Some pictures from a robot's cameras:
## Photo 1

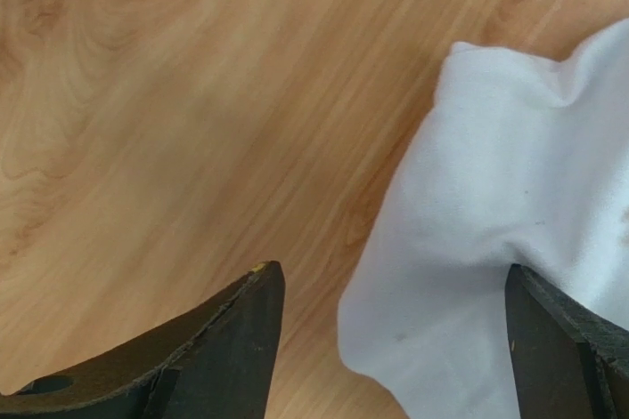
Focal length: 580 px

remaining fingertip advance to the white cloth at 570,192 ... 1.4cm
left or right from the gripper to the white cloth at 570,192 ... right
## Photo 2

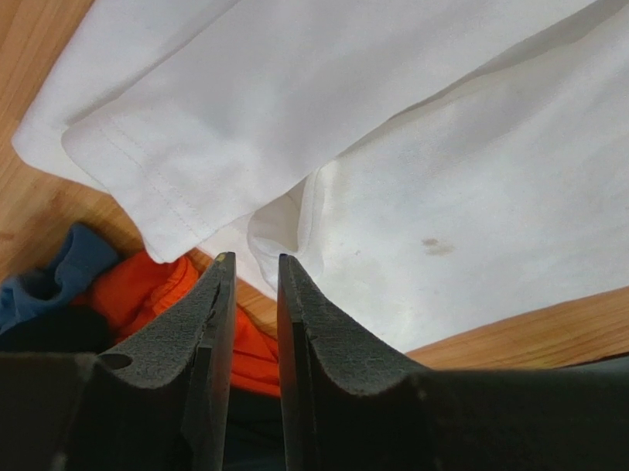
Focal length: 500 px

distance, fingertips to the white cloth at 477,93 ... 8.5cm
